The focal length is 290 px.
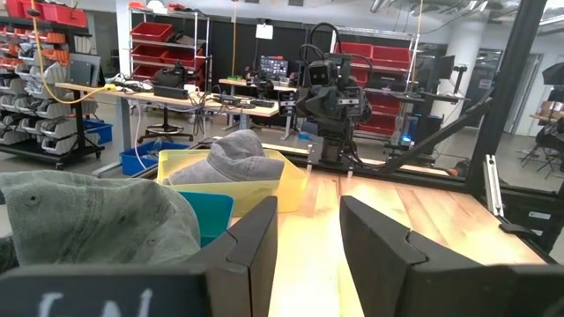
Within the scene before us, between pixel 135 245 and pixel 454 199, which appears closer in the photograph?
pixel 135 245

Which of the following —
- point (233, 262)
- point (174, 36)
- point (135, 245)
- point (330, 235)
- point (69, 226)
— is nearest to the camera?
point (233, 262)

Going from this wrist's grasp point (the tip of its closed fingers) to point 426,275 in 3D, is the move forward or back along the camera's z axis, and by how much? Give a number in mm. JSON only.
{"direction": "back", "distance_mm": 57}

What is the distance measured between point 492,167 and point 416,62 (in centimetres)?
404.8

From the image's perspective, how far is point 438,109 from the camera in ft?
13.118

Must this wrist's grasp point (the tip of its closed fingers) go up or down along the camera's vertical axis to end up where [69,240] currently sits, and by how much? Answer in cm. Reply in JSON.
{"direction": "down", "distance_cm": 3.9}

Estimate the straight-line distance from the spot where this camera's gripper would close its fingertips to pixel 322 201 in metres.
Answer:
0.490

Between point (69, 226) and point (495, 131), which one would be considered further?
point (495, 131)

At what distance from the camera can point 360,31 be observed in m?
4.425

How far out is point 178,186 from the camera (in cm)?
43.2

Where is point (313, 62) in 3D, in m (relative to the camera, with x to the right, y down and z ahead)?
(0.061, -0.207, 0.598)

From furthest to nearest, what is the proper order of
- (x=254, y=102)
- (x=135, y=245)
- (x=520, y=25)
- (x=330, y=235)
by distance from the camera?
(x=254, y=102) > (x=520, y=25) > (x=330, y=235) > (x=135, y=245)

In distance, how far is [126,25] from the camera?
4726 millimetres

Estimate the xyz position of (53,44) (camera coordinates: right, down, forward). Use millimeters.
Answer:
(-1976, -1002, 2415)

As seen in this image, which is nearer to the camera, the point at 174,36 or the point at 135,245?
the point at 135,245

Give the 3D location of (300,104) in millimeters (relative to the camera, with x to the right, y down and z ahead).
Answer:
(33, -113, 564)

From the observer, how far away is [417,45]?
421.8 cm

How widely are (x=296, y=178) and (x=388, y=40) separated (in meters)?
4.673

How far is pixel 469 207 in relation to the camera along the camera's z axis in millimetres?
642

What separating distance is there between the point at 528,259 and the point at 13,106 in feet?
11.561

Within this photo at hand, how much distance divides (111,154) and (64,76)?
922 millimetres

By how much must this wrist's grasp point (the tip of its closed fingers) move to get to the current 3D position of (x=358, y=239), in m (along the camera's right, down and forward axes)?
(0.012, 0.004, -0.025)

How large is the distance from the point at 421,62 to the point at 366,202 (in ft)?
13.942

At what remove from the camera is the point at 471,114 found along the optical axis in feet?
2.191

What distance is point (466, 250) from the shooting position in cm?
47.1

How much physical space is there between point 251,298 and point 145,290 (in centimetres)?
3.3

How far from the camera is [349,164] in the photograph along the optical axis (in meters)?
0.763
